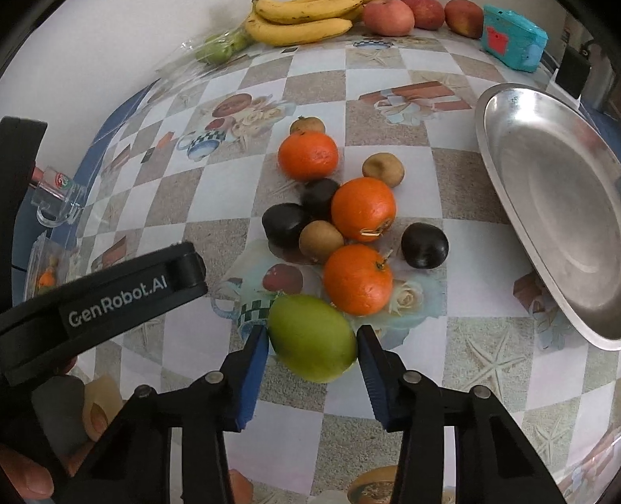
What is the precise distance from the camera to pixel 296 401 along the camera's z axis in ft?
0.412

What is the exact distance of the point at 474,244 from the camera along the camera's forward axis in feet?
0.423

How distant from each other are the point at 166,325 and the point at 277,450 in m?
0.126

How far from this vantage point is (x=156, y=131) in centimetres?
27.8

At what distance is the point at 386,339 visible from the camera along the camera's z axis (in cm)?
12.6

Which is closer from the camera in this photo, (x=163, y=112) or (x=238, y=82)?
(x=238, y=82)

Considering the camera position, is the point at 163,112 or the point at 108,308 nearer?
the point at 108,308

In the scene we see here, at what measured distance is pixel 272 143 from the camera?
0.646 feet

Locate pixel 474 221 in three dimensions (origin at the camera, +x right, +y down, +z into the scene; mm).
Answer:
(106, -21, 133)

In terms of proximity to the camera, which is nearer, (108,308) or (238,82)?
(108,308)

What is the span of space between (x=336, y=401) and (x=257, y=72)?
360 millimetres

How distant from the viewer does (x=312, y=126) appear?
0.164 meters

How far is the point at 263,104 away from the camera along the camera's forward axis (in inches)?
8.74

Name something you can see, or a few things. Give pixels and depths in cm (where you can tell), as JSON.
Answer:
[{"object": "steel tray", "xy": [550, 202]}, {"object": "green fruit", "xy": [311, 346], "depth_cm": 10.3}, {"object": "teal box", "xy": [514, 36]}]

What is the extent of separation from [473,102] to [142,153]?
40.9 cm

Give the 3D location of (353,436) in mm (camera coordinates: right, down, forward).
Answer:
(25, 105, 110)

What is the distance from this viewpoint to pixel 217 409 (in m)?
0.060

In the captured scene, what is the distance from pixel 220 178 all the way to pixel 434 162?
0.175 meters
